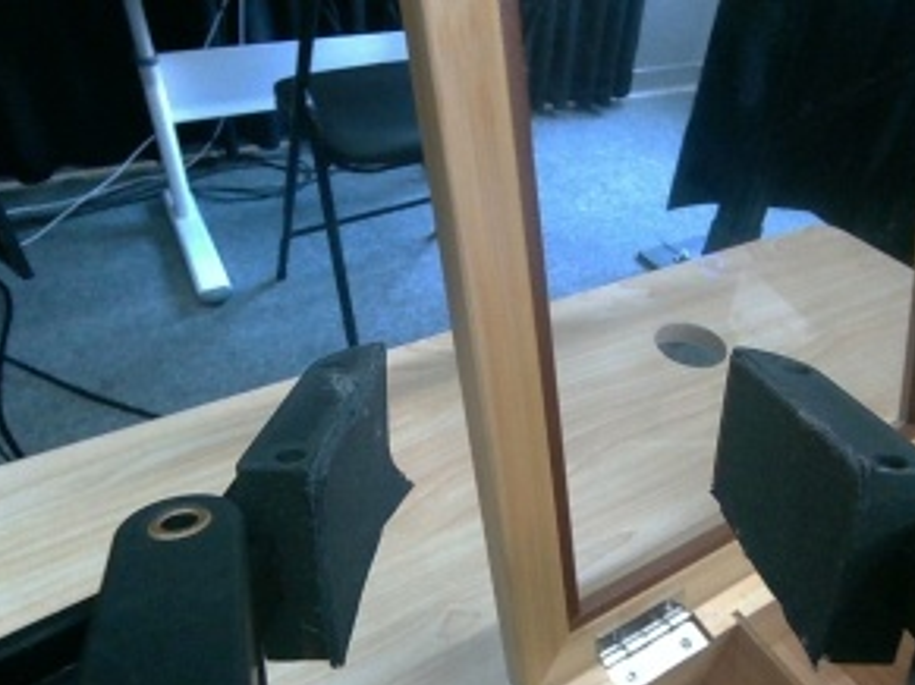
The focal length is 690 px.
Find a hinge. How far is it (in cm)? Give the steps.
Position in the image: (661, 636)
Opposite edges: (636, 619), (665, 667)
Size in the image = √((665 - 636)² + (667 - 619)²) = 56 px
Physical size ≈ 1.8 cm
Depth = focal length · physical size / size in the image = 690 · 1.8 / 56 = 22.2 cm
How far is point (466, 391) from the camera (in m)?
0.18
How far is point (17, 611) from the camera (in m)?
0.30
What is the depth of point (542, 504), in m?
0.19
